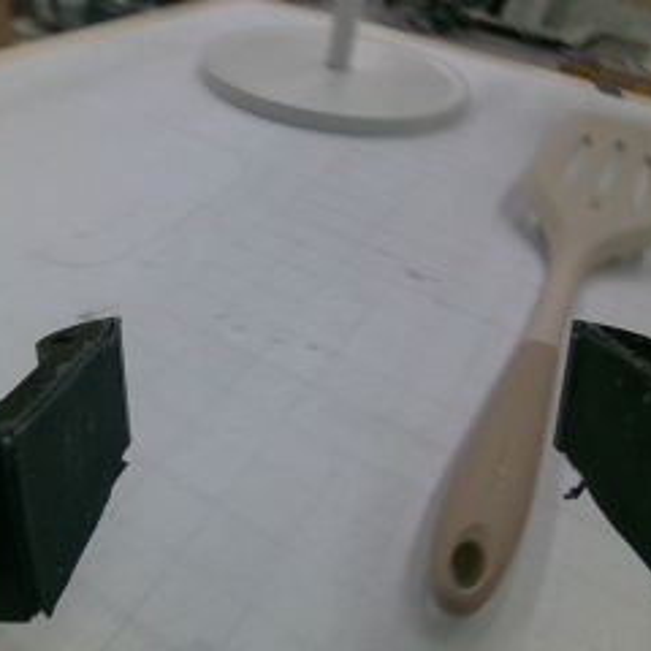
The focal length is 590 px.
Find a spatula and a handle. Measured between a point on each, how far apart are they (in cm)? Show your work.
Spatula: at (603, 174), depth: about 33.7 cm
Handle: at (486, 500), depth: about 16.5 cm
Gap in the image plane: about 18.6 cm
Depth gap = 33.7 - 16.5 = 17.2 cm
Total distance = sqrt(gap in the image plane^2 + depth gap^2) = sqrt(18.6^2 + 17.2^2) = 25.3 cm
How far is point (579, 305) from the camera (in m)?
0.271
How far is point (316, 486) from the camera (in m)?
0.182
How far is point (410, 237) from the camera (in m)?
0.299
